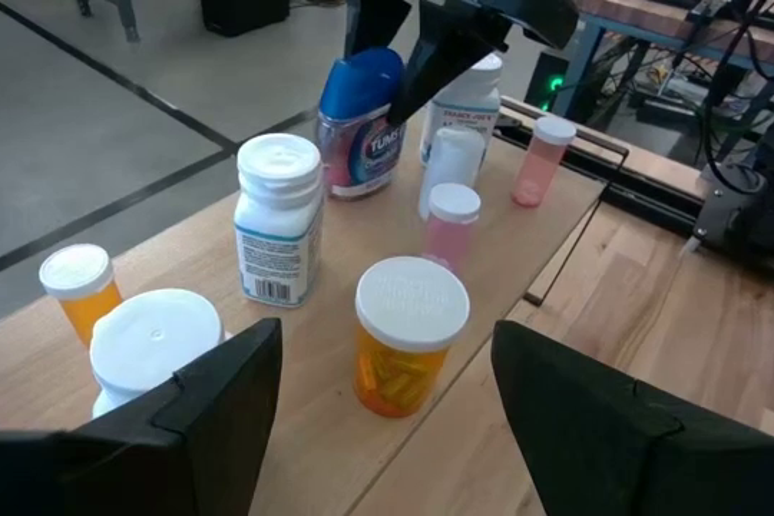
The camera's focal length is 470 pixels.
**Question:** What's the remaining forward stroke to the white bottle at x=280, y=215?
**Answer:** 117 mm more.

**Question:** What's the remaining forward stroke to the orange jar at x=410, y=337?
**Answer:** 55 mm more.

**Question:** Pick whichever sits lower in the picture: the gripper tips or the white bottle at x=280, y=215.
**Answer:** In the picture, the gripper tips appear lower than the white bottle at x=280, y=215.

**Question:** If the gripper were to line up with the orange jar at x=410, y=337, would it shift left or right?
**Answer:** Right, judging by the image.

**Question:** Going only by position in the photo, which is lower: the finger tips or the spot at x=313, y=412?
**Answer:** In the photo, the spot at x=313, y=412 appears lower than the finger tips.

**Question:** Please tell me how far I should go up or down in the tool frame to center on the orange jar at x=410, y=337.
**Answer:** It's 29 mm down.

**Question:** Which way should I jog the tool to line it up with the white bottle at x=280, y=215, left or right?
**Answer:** Hmm, left.

